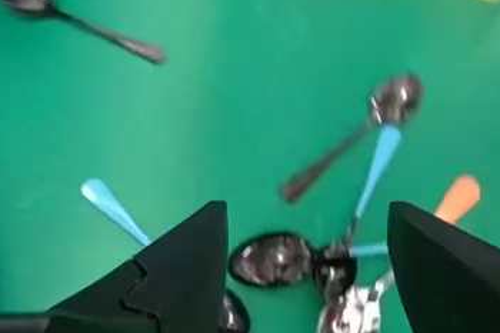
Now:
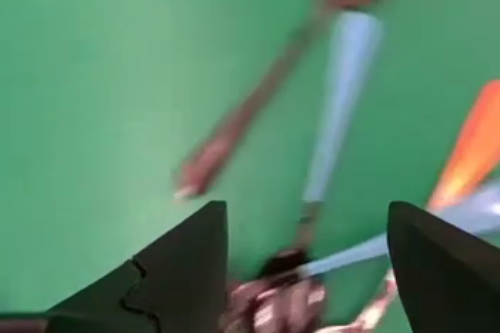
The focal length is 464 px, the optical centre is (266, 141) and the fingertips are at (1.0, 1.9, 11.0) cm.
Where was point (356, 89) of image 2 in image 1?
[386, 163]
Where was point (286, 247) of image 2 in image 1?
[337, 239]
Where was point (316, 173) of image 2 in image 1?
[361, 201]
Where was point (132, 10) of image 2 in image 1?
[265, 98]
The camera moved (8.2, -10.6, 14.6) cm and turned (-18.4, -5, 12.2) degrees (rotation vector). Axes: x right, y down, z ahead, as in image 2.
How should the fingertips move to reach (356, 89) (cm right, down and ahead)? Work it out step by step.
Match in image 1: (386, 163)
Lens distortion: small
With the camera's turn undone = (386, 163) rotated by (18.4, 5, -12.2) degrees = (423, -23)
Parallax in y = -23 - 89 = -112 px
Pixels from centre = -23 - 141 = -164 px
Depth = (focal length × move down - pixels from centre × move ahead) / parallax = (464 × (-10.6) - (-164) × 14.6) / (-112) = (-4918.4 - (-2394.4)) / (-112) = -2524 / (-112) = 22.5 cm
Right of the camera = (x - centre x) × depth / focal length = (356 - 266) × 22.5 / 464 = 4.4 cm
Down from the camera = (y - centre y) × depth / focal length = (89 - 141) × 22.5 / 464 = -2.5 cm
Offset = (right, down, depth) - fingertips = (4.4, -2.5, 22.5) - (1.0, 1.9, 11.0) = (3.4, -4.4, 11.5) cm
Would closing now pinch that exact spot? no
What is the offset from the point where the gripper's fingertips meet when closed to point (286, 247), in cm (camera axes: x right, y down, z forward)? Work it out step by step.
Match in image 1: (337, 239)
Lens distortion: small
With the camera's turn undone = (337, 239) rotated by (18.4, 5, -12.2) degrees = (382, 68)
Parallax in y = 68 - 247 = -179 px
Pixels from centre = 68 - 141 = -73 px
Depth = (focal length × move down - pixels from centre × move ahead) / parallax = (464 × (-10.6) - (-73) × 14.6) / (-179) = (-4918.4 - (-1065.8)) / (-179) = -3852.6 / (-179) = 21.5 cm
Right of the camera = (x - centre x) × depth / focal length = (286 - 266) × 21.5 / 464 = 0.9 cm
Down from the camera = (y - centre y) × depth / focal length = (247 - 141) × 21.5 / 464 = 4.9 cm
Offset = (right, down, depth) - fingertips = (0.9, 4.9, 21.5) - (1.0, 1.9, 11.0) = (-0.1, 3.0, 10.5) cm
Would closing now pinch that exact spot? no
